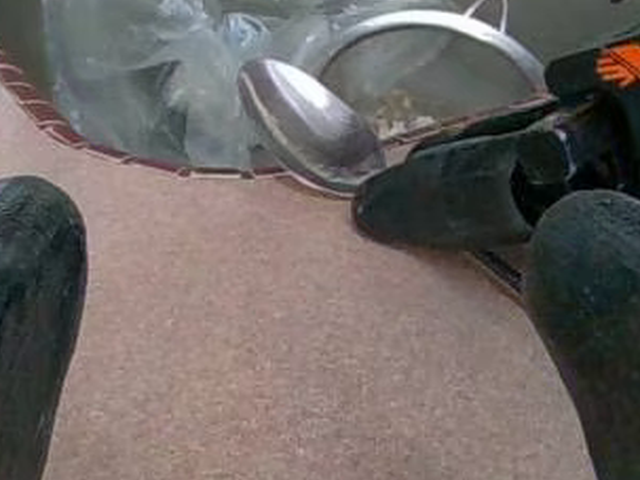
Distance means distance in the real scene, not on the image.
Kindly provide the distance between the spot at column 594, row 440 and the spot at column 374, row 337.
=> 13.0 centimetres
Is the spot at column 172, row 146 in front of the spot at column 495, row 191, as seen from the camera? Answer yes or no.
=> no
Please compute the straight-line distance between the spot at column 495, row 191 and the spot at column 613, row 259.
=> 13.1 centimetres
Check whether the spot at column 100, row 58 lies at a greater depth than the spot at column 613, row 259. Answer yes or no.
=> yes
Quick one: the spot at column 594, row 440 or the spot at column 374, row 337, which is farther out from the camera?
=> the spot at column 374, row 337
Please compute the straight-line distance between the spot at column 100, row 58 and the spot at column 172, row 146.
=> 7.2 centimetres
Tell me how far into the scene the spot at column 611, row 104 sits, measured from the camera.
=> 20.6 centimetres
